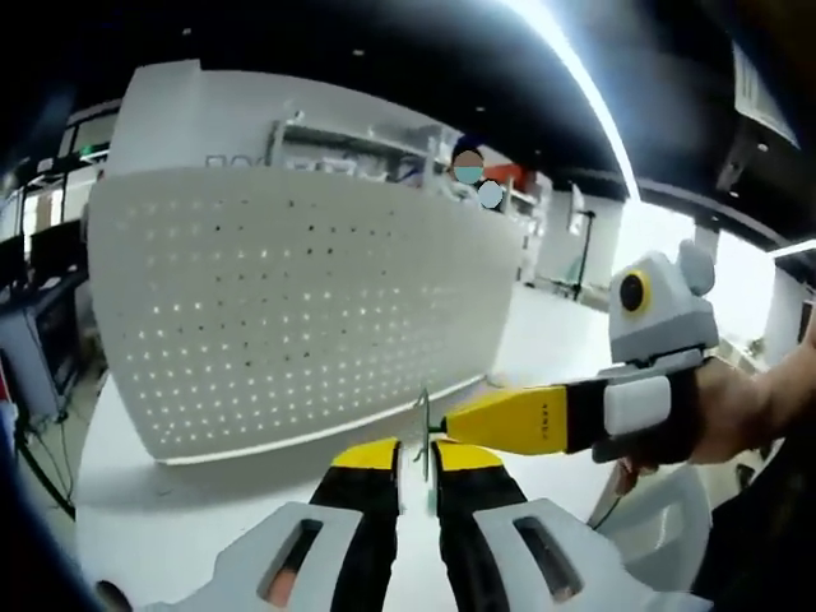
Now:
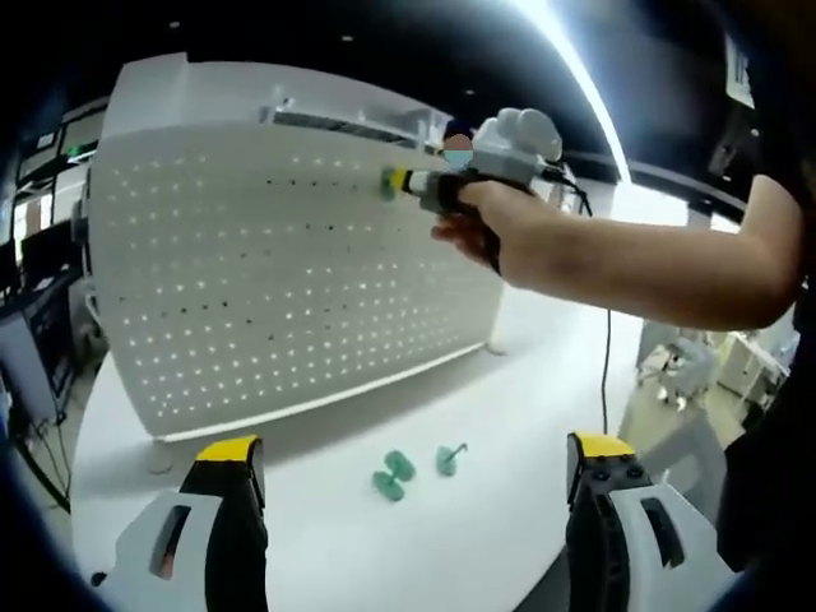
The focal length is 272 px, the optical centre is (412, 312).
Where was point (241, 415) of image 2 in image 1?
[241, 445]
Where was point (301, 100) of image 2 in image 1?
[311, 113]
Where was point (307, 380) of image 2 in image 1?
[306, 412]
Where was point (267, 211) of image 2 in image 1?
[262, 257]
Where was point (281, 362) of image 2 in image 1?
[280, 398]
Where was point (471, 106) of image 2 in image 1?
[480, 123]
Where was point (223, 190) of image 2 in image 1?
[218, 237]
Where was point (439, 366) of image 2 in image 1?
[437, 400]
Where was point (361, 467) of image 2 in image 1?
hidden
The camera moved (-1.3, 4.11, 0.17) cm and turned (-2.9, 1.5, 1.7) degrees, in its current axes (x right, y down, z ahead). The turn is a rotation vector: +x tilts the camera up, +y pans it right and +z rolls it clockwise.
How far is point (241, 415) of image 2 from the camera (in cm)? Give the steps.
Match in image 1: (241, 445)
Lens distortion: too large to triangulate
Estimated depth: about 29.6 cm
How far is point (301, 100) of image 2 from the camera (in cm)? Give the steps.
Match in image 1: (311, 113)
Lens distortion: too large to triangulate
Estimated depth: about 191.6 cm
